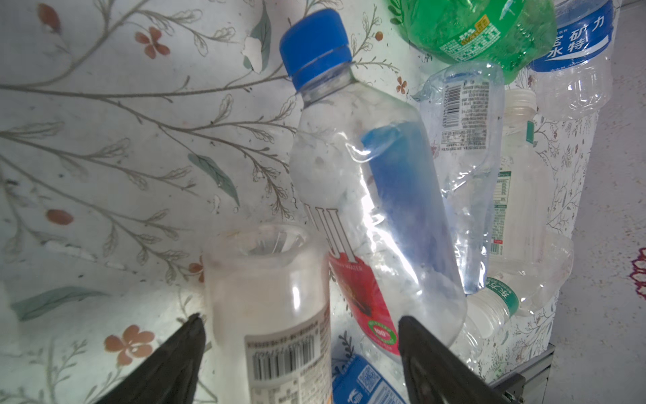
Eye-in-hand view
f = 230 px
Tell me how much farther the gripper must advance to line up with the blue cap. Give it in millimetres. 51 mm
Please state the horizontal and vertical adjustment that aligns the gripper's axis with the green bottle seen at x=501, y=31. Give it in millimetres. right 125 mm, up 113 mm
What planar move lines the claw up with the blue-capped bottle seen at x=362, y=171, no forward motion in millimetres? right 23 mm, up 54 mm
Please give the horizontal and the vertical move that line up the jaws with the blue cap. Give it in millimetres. right 3 mm, up 98 mm
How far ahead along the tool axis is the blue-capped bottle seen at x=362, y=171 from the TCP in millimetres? 29 mm
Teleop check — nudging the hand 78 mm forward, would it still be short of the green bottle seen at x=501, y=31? yes
